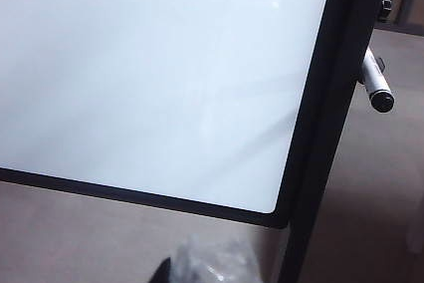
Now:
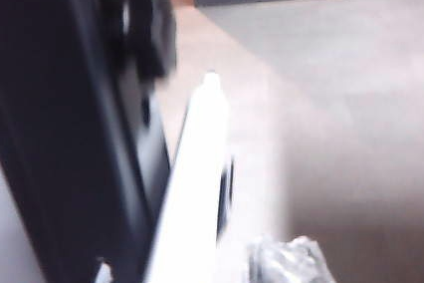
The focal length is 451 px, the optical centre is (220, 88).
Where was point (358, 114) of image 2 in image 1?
hidden
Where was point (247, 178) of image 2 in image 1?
hidden
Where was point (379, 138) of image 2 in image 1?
[351, 145]
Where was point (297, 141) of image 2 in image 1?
hidden
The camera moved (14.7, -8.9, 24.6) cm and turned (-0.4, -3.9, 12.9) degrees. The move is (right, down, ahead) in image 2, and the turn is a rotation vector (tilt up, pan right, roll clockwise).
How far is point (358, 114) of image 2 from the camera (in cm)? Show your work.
Match in image 1: hidden, so can't triangulate
Estimated depth ≈ 171.2 cm
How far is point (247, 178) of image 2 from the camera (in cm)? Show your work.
Match in image 1: hidden, so can't triangulate
Estimated depth ≈ 146.4 cm
